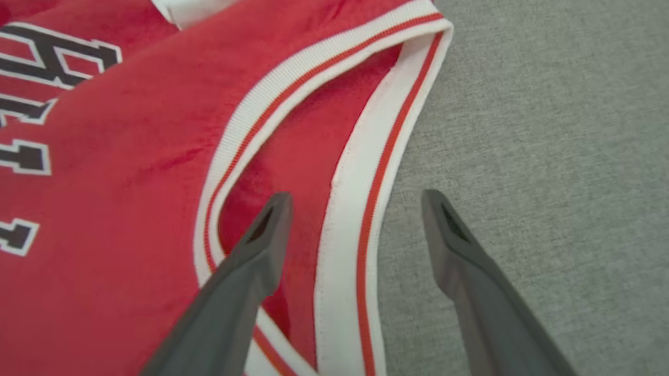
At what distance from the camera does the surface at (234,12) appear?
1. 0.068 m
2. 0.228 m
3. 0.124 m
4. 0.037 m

3

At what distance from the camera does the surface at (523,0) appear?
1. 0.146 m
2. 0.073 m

1

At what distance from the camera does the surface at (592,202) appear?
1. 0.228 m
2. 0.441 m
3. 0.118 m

3

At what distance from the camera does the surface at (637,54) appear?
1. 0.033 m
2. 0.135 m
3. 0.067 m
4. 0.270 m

2

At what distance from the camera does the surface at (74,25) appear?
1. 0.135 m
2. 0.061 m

1

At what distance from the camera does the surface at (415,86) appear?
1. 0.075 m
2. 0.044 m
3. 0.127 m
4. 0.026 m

3

